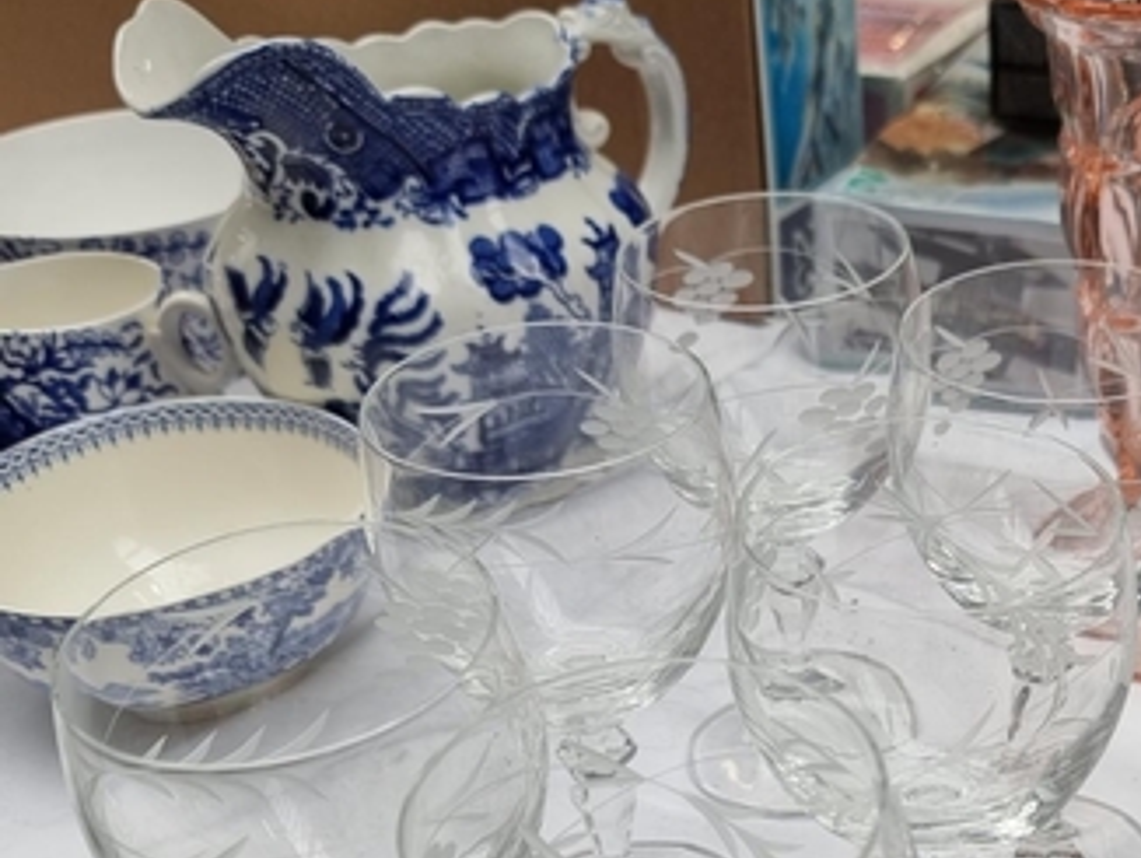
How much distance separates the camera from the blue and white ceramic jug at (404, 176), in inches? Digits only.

28.2

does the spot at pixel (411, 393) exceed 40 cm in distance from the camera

yep

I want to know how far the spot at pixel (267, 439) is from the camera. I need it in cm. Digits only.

71.6

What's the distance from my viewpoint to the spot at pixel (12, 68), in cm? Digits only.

97.6

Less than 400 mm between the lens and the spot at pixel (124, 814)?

nope

